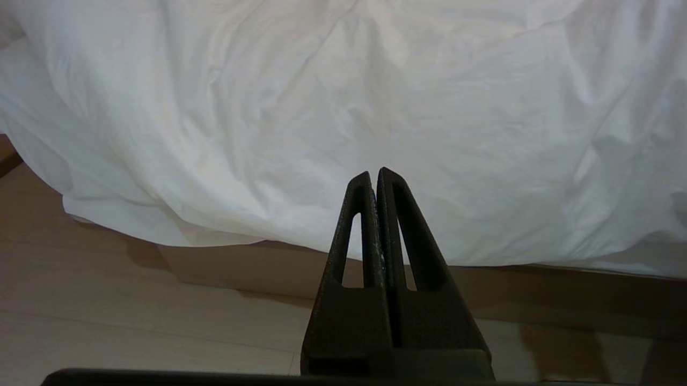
Does pixel 664,329 appear deeper in the image than pixel 65,97?
Options: No | Yes
Yes
Compared with the pale floor near 107,322, is pixel 86,185 farther from the camera?
Options: Yes | No
No
Can you estimate how far pixel 86,185 is from the pale floor near 107,322?
Options: 0.838 m | 0.403 m | 0.193 m
0.403 m
Estimate the camera's range to pixel 38,187.
Options: 0.680 m | 1.132 m
1.132 m
Which of pixel 435,22 and pixel 547,111 is the camera farther from?
Options: pixel 547,111 | pixel 435,22
pixel 435,22
Estimate how far pixel 547,111 lies from pixel 445,72 in the physical scene.
Options: 0.215 m | 0.105 m | 0.051 m | 0.442 m
0.105 m
What depth does the camera see pixel 445,72 at?
Options: 0.239 m | 0.356 m
0.356 m
